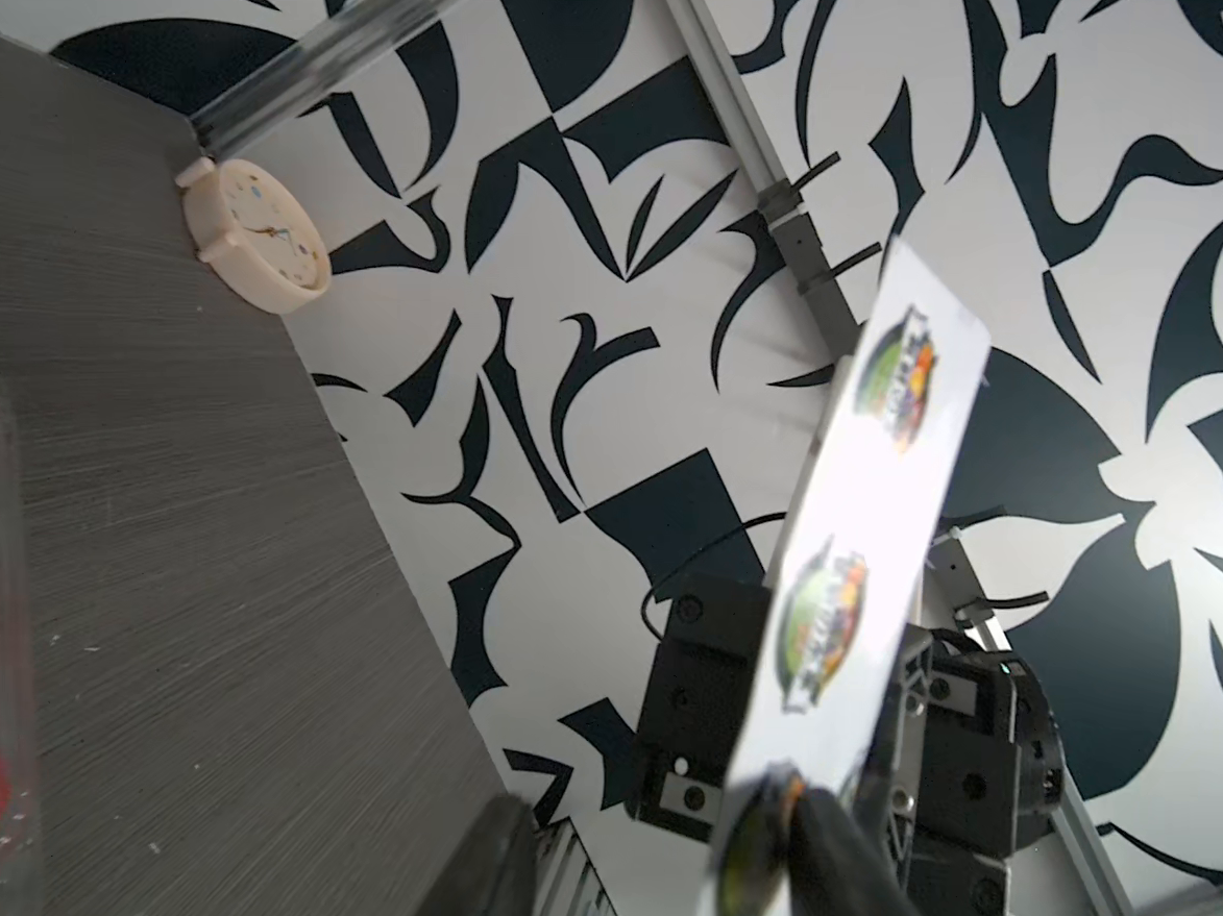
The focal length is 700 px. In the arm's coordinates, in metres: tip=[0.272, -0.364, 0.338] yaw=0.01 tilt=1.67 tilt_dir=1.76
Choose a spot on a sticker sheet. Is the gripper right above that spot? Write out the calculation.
Sticker sheet: pixel (863, 509)
Going straight down, the gripper lands at: (650, 830)
Offset right in the image ~ -0.020 m (measured in the arm's xy plane; from this camera angle, the point appears right of the landing spot)
Offset up in the image ~ 0.010 m
Image right, in the arm's axes = (cos(yaw), sin(yaw)) = (cos(0.01), sin(0.01)) = (1.000, 0.010)
Image up, in the arm's axes = (-sin(yaw), cos(yaw)) = (-0.010, 1.000)
Move = offset right * image right + offset up * image up = -0.020 * (1.000, 0.010) + 0.010 * (-0.010, 1.000) = (-0.020, 0.010) m
New position = tip + move = (0.272, -0.364) + (-0.020, 0.010) = (0.252, -0.354) m
Distance to move = sqrt((-0.020)**2 + 0.010**2) = 0.022 m
Lined up (within 0.02 m)? 0.022 >= 0.02, so no
